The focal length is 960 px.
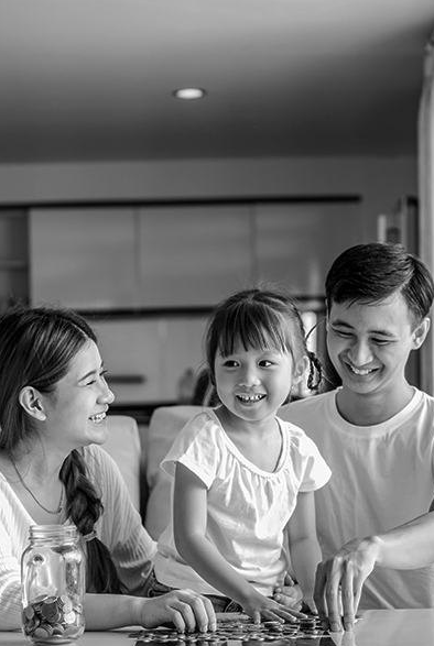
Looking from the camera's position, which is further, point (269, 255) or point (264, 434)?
point (269, 255)

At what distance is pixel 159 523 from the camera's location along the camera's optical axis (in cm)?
269

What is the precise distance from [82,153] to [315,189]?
1.78 m

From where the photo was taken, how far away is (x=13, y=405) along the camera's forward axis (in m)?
1.62

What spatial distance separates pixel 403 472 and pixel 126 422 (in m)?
1.26

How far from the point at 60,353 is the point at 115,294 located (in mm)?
5683

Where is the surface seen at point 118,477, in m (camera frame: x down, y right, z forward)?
(0.30, -0.19, 1.88)

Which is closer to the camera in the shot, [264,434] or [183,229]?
[264,434]

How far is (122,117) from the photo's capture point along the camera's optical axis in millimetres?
6004

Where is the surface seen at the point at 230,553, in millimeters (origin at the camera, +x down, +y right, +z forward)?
(393, 24, 1634)

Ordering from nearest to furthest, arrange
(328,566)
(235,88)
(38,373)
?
1. (328,566)
2. (38,373)
3. (235,88)

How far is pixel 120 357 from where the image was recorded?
23.7 feet

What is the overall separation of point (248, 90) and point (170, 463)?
13.8 feet

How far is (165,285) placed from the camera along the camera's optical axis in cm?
729

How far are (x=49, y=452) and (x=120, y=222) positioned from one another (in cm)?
577

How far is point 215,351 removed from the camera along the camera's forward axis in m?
1.72

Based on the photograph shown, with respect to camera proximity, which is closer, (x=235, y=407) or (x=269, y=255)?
(x=235, y=407)

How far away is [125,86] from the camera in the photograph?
5.34m

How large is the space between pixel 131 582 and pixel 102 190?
5.79m

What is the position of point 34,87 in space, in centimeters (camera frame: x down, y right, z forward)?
(-130, -101, 534)

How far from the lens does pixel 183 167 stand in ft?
24.3

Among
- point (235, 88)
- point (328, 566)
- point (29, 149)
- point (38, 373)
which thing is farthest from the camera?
point (29, 149)

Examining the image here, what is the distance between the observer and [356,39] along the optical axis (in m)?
4.71
